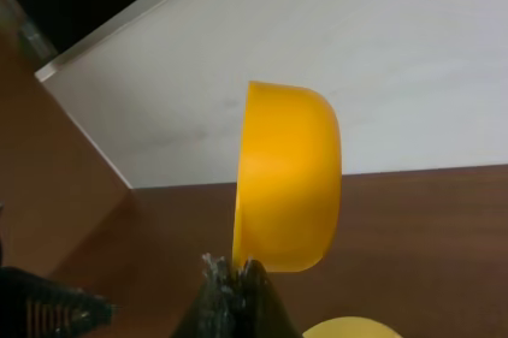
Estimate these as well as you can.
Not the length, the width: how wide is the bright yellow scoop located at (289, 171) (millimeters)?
Approximately 29 millimetres

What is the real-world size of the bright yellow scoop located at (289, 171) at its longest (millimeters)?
Approximately 55 millimetres

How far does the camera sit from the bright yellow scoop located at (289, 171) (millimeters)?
Approximately 106 millimetres

